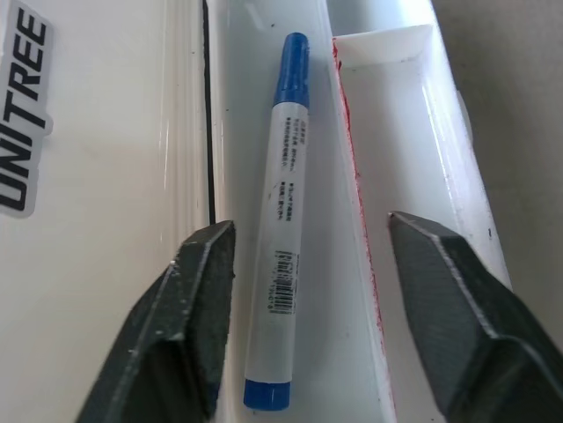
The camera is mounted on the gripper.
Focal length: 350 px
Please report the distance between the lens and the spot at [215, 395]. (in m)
0.072 metres
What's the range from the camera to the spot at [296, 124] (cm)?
12.0 centimetres
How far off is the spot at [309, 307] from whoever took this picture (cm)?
11.5 centimetres
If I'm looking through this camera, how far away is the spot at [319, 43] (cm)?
14.0 centimetres
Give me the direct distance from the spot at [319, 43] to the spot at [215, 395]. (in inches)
5.1 inches
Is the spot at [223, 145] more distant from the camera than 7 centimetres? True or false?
true
